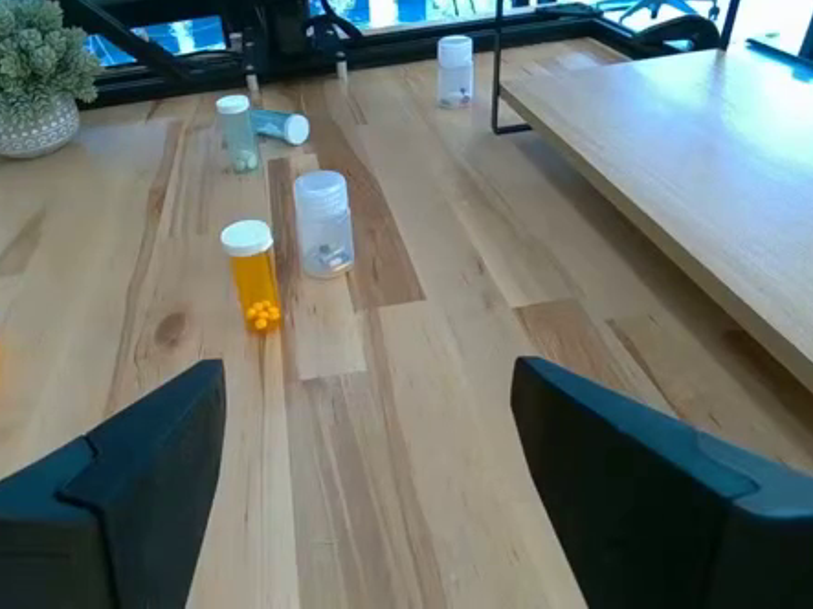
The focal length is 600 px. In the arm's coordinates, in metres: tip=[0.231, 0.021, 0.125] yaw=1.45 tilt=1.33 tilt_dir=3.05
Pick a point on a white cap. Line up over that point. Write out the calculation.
White cap: pixel (246, 239)
Going straight down, the gripper lands: below the image
Gap right in the image ≈ -0.058 m
Gap up in the image ≈ 0.191 m
Image right, in the arm's axes = (cos(yaw), sin(yaw)) = (cos(1.45), sin(1.45)) = (0.121, 0.993)
Image up, in the arm's axes = (-sin(yaw), cos(yaw)) = (-0.993, 0.121)
Move = gap right * image right + gap up * image up = -0.058 * (0.121, 0.993) + 0.191 * (-0.993, 0.121) = (-0.197, -0.034) m
New position = tip + move = (0.231, 0.021) + (-0.197, -0.034) = (0.034, -0.013) m
Length of the move = sqrt((-0.197)^2 + (-0.034)^2) = 0.200 m
Already lined up (within 0.02 m)? 0.200 >= 0.02, so no
